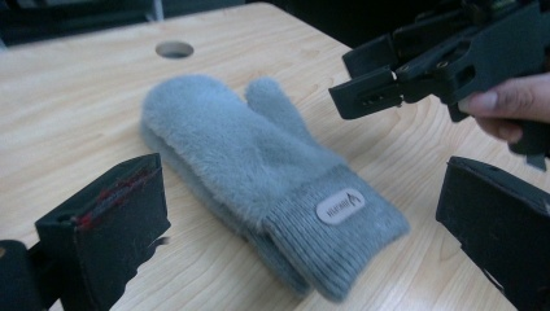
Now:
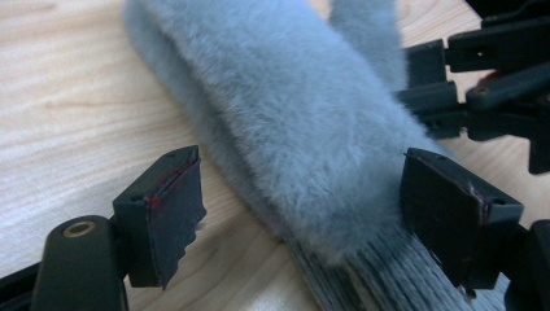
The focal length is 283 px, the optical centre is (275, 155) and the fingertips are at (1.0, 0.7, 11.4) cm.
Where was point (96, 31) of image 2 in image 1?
[125, 142]
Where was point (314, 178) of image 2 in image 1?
[242, 185]
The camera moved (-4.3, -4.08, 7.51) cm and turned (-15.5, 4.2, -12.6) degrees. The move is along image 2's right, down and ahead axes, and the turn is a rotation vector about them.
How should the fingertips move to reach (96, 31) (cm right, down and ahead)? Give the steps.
In image 1: (125, 142)
Lens distortion: small, but the point shifts too little to triangulate reliably
Estimated depth ≈ 15.4 cm
Right of the camera ≈ -9.8 cm
Down from the camera ≈ -6.9 cm
Offset = (right, down, depth) − fingertips = (-9.8, -6.9, 15.4) − (1.0, 0.7, 11.4) = (-10.8, -7.6, 4.0) cm
If I closed now, would that point be between the fingertips? no
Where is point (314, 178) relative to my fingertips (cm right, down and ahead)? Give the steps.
In image 1: (242, 185)
Lens distortion: small
Corrected for the turn = (242, 185) rotated by (15.5, -4.2, 12.6) degrees = (223, 98)
Shift in x = 223 − 314 = -91 px
Pixels from centre = 223 − 275 = -52 px
Depth = (focal length × move right − pixels from centre × move ahead) ÷ shift = (283 × (-4.3) − (-52) × 7.51) ÷ (-91) = (-1216.9 − (-390.52)) ÷ (-91) = -826.38 ÷ (-91) = 9.1 cm
Right of the camera = (x − centre x) × depth ÷ focal length = (314 − 275) × 9.1 ÷ 283 = 1.3 cm
Down from the camera = (y − centre y) × depth ÷ focal length = (178 − 155) × 9.1 ÷ 283 = 0.7 cm
Offset = (right, down, depth) − fingertips = (1.3, 0.7, 9.1) − (1.0, 0.7, 11.4) = (0.3, 0.0, -2.3) cm
If I closed now, would that point be between the fingertips? yes
